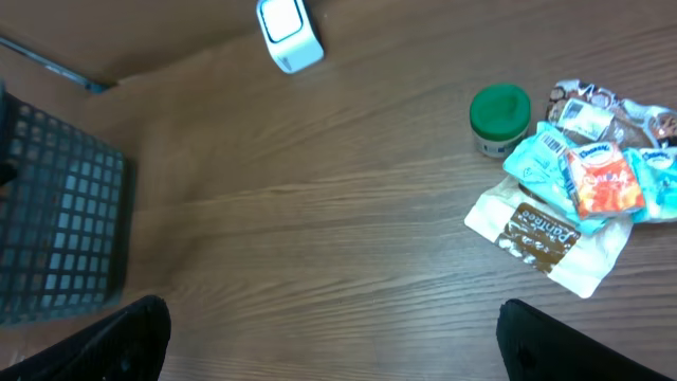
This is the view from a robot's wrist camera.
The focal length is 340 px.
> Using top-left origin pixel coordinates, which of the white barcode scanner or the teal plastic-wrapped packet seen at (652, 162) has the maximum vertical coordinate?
The teal plastic-wrapped packet.
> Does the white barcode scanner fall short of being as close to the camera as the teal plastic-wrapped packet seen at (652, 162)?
Yes.
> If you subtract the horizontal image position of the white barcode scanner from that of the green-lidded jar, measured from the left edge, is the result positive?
Yes.
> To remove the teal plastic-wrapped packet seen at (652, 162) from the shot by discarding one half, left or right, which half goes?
Right.
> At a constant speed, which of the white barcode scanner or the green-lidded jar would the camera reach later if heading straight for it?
The white barcode scanner.
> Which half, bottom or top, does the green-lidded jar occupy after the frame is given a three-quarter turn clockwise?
Top.
